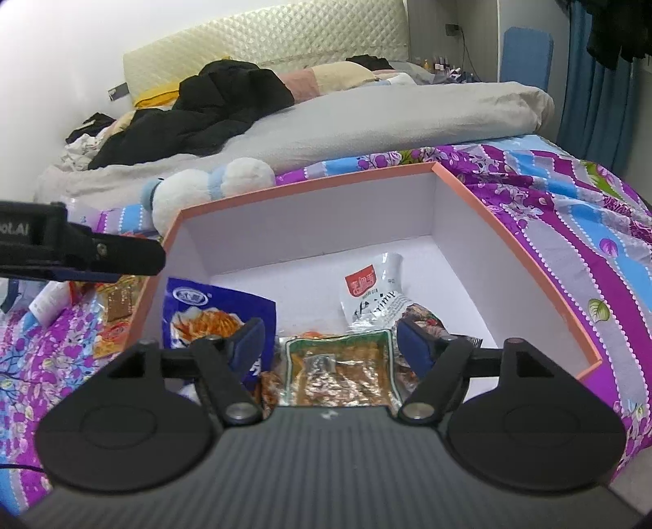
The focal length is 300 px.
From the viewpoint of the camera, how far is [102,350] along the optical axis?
0.334m

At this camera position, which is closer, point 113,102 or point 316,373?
point 316,373

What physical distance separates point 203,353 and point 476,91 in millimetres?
987

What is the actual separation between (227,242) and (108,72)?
208.3 centimetres

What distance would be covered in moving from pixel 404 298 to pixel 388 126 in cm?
46.8

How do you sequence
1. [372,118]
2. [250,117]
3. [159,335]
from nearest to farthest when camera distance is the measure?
[159,335]
[372,118]
[250,117]

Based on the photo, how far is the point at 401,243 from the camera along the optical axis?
0.427 m

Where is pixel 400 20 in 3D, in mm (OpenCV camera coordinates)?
(450, -1494, 1501)

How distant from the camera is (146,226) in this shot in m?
0.526

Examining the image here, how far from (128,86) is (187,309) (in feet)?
6.740

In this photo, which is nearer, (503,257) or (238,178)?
(503,257)

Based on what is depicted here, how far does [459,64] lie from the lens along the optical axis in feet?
5.566

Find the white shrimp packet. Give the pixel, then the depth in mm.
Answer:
(373, 293), 306 mm

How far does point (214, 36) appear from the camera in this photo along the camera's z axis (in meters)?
1.391

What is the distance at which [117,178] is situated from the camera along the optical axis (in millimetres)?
627

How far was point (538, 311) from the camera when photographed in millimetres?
204

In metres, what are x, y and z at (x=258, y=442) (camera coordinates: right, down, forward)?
(-0.013, 0.035, 0.047)

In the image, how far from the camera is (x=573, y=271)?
0.322 meters

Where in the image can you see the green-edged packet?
(342,366)
